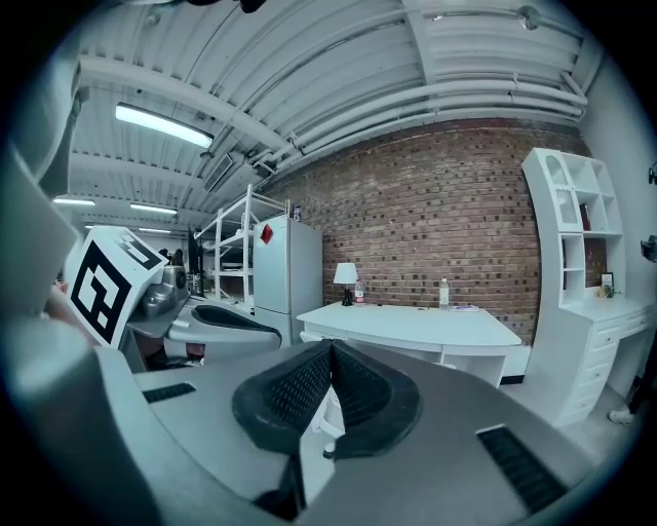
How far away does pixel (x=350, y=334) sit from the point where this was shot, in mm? 823 mm.
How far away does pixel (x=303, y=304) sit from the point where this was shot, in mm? 1393 mm.
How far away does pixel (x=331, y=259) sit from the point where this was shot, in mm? 1696 mm.
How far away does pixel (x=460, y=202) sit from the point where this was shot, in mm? 1034 mm.
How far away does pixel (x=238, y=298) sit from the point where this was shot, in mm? 2054 mm.
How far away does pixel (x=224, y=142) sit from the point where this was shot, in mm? 1580 mm.
